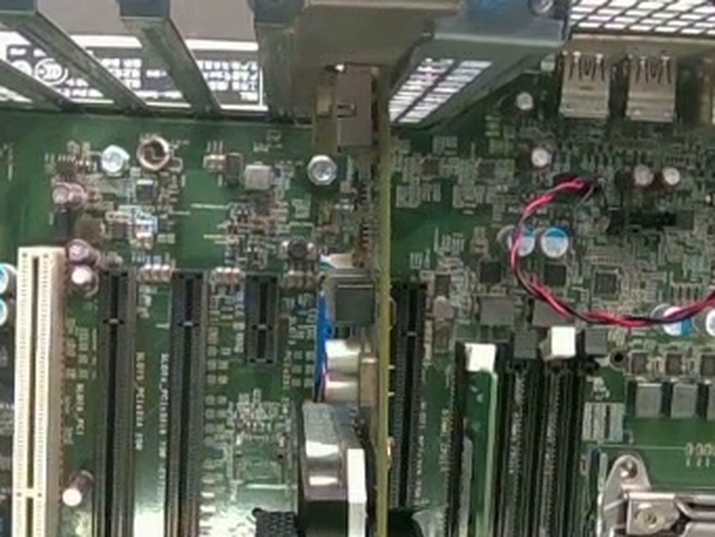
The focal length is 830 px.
What distance is the spot at pixel (28, 456) from the camera at in mm?

220

In this picture, how far from the camera is the spot at pixel (619, 324) in mm?

237

Can you tell how far the spot at pixel (632, 410) is from the camera in mm?

244

For this image, is the spot at pixel (196, 410) less than 370 mm away from the camera? Write 1 for yes and 0 for no.

1

Tell me how far into the scene the spot at pixel (527, 200) sits, measured from the camera. Use mm.

239

How much farther from the camera is the spot at pixel (248, 280) than the spot at pixel (713, 28) in mm?

34

